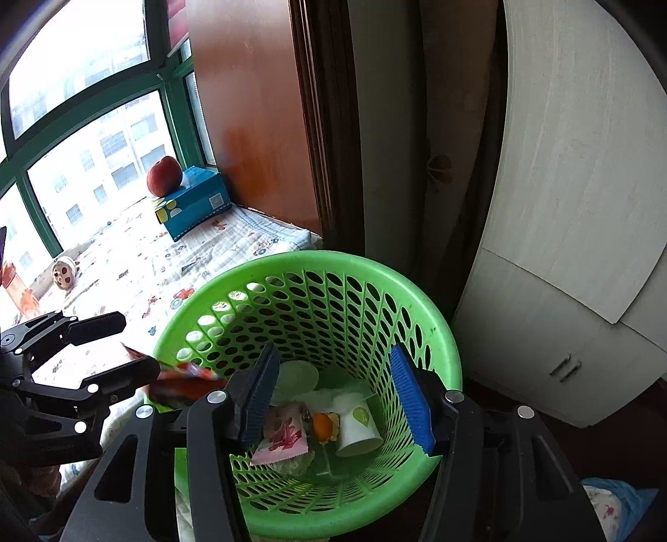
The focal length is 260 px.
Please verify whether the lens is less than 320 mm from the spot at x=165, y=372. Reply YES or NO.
YES.
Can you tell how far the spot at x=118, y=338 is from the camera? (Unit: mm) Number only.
286
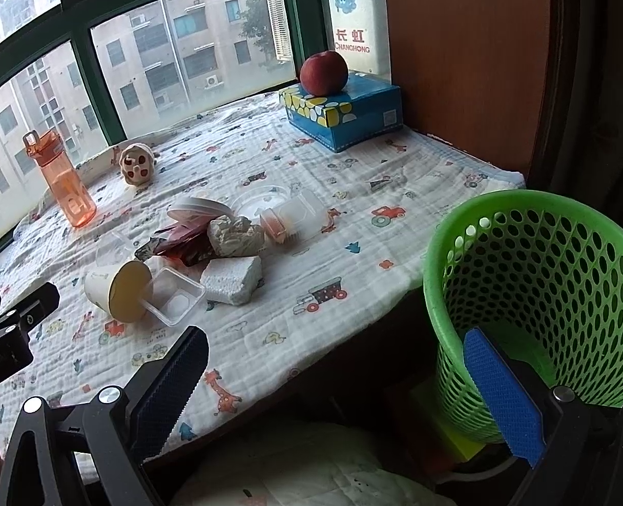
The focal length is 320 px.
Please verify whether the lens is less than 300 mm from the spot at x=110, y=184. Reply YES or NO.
NO.
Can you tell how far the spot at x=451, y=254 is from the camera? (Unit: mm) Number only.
284
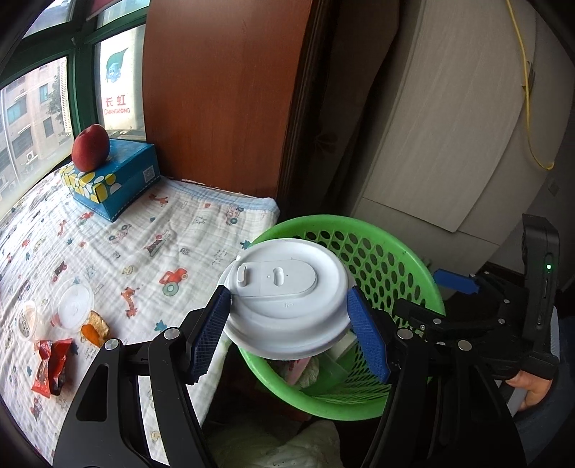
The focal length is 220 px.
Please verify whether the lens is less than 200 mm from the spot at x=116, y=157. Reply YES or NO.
NO.
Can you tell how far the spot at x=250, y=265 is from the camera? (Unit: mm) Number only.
139
